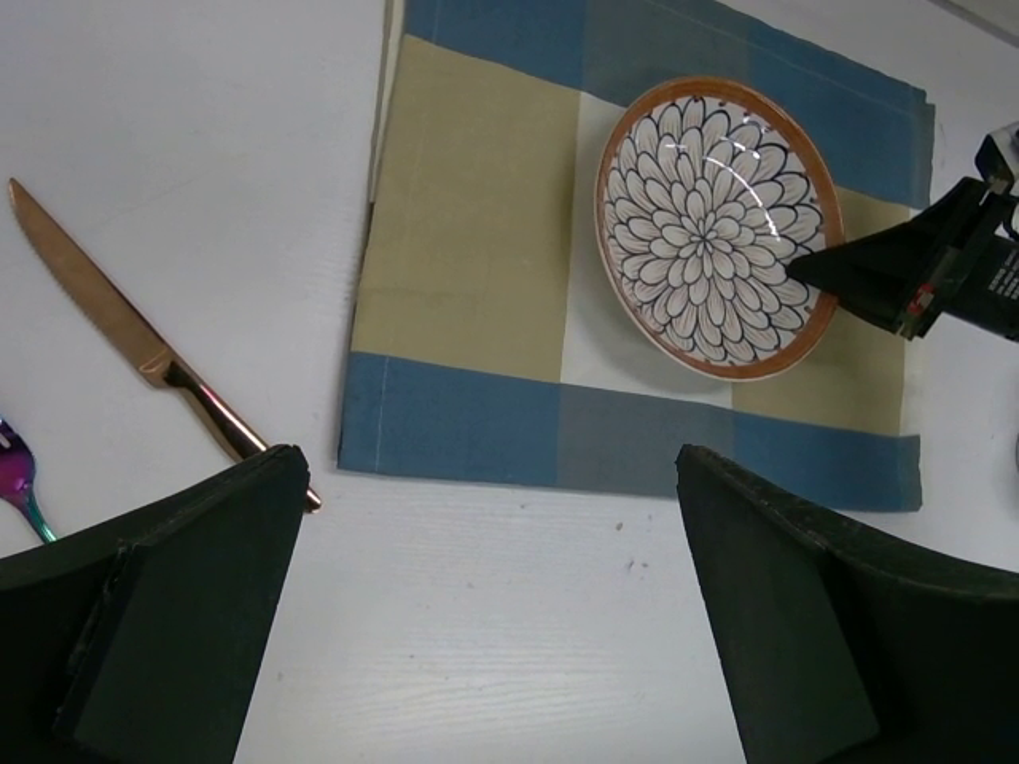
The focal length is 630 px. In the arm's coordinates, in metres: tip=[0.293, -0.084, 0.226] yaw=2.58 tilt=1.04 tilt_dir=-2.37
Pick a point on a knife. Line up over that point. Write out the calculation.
Knife: pixel (93, 293)
Where the gripper would land: (362, 457)
Error right in the picture ~ -0.133 m
Error up in the picture ~ 0.080 m
Picture right, in the arm's axes = (cos(yaw), sin(yaw)) = (cos(2.58), sin(2.58)) = (-0.846, 0.533)
Picture up, in the arm's axes = (-sin(yaw), cos(yaw)) = (-0.533, -0.846)
Move = error right * picture right + error up * picture up = -0.133 * (-0.846, 0.533) + 0.080 * (-0.533, -0.846) = (0.070, -0.139) m
New position = tip + move = (0.293, -0.084) + (0.070, -0.139) = (0.363, -0.223) m
Length of the move = sqrt(0.070**2 + (-0.139)**2) = 0.156 m
Lined up to begin with (within 0.02 m)? 0.156 >= 0.02, so no
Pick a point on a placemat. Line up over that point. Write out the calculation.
Placemat: pixel (500, 366)
Where the gripper would land: (362, 457)
Error right in the picture ~ 0.081 m
Error up in the picture ~ 0.055 m
Picture right, in the arm's axes = (cos(yaw), sin(yaw)) = (cos(2.58), sin(2.58)) = (-0.846, 0.533)
Picture up, in the arm's axes = (-sin(yaw), cos(yaw)) = (-0.533, -0.846)
Move = error right * picture right + error up * picture up = 0.081 * (-0.846, 0.533) + 0.055 * (-0.533, -0.846) = (-0.098, -0.003) m
New position = tip + move = (0.293, -0.084) + (-0.098, -0.003) = (0.195, -0.087) m
Length of the move = sqrt((-0.098)**2 + (-0.003)**2) = 0.098 m
Lined up to begin with (within 0.02 m)? 0.098 >= 0.02, so no
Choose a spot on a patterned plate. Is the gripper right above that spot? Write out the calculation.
Patterned plate: pixel (717, 191)
Where the gripper would land: (362, 457)
Error right in the picture ~ 0.243 m
Error up in the picture ~ 0.188 m
Picture right, in the arm's axes = (cos(yaw), sin(yaw)) = (cos(2.58), sin(2.58)) = (-0.846, 0.533)
Picture up, in the arm's axes = (-sin(yaw), cos(yaw)) = (-0.533, -0.846)
Move = error right * picture right + error up * picture up = 0.243 * (-0.846, 0.533) + 0.188 * (-0.533, -0.846) = (-0.306, -0.030) m
New position = tip + move = (0.293, -0.084) + (-0.306, -0.030) = (-0.013, -0.114) m
Length of the move = sqrt((-0.306)**2 + (-0.030)**2) = 0.307 m
Lined up (within 0.02 m)? 0.307 >= 0.02, so no
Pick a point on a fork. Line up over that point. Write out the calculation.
Fork: pixel (16, 457)
Where the gripper would land: (362, 457)
Error right in the picture ~ -0.160 m
Error up in the picture ~ 0.000 m
Picture right, in the arm's axes = (cos(yaw), sin(yaw)) = (cos(2.58), sin(2.58)) = (-0.846, 0.533)
Picture up, in the arm's axes = (-sin(yaw), cos(yaw)) = (-0.533, -0.846)
Move = error right * picture right + error up * picture up = -0.160 * (-0.846, 0.533) + 0.000 * (-0.533, -0.846) = (0.135, -0.085) m
New position = tip + move = (0.293, -0.084) + (0.135, -0.085) = (0.428, -0.169) m
Length of the move = sqrt(0.135**2 + (-0.085)**2) = 0.160 m
Lined up to begin with (within 0.02 m)? 0.160 >= 0.02, so no
